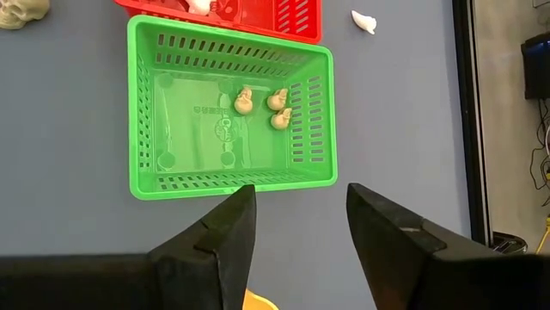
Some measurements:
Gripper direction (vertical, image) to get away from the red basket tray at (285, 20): down.
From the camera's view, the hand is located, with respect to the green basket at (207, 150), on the right.
